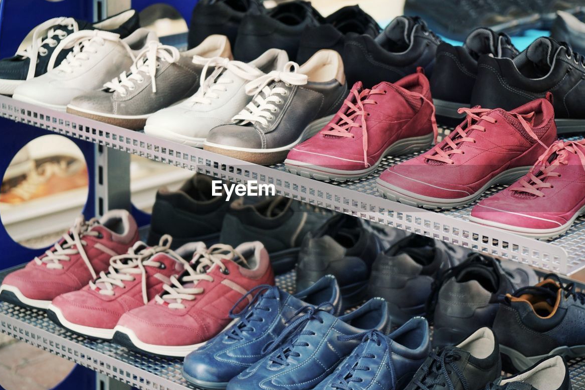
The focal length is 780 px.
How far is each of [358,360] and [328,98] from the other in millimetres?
523

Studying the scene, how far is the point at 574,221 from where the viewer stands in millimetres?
1252

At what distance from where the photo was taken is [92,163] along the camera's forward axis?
7.41 feet

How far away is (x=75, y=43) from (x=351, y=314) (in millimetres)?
883

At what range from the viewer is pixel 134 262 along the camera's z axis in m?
1.83

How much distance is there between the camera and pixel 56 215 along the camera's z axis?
3.19 m

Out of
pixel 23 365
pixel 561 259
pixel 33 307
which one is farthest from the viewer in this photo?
pixel 23 365

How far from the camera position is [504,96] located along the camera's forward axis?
1510mm

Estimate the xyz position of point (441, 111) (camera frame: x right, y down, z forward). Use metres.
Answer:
(0.32, -0.18, 1.70)

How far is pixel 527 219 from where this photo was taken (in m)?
1.18

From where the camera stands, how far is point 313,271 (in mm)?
1878

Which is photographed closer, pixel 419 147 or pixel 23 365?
pixel 419 147

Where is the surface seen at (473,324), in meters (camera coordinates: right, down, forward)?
(0.38, 0.27, 1.67)

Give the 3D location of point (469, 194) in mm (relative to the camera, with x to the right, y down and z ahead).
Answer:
(295, -1, 1310)

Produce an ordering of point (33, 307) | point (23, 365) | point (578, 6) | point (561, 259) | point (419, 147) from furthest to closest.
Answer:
point (23, 365) → point (578, 6) → point (33, 307) → point (419, 147) → point (561, 259)

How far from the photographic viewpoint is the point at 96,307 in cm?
175

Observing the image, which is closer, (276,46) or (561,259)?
(561,259)

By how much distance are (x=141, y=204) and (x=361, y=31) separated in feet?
5.94

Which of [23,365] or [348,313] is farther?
[23,365]

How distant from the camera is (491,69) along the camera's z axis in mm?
1516

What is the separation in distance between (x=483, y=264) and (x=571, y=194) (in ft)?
1.84

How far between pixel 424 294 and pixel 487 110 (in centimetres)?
60

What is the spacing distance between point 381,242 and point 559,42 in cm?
73
